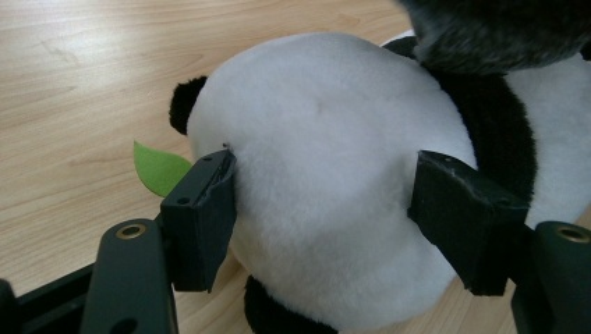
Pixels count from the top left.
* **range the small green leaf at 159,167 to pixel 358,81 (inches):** 5
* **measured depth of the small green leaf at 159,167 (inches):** 7
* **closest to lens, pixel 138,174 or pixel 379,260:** pixel 379,260
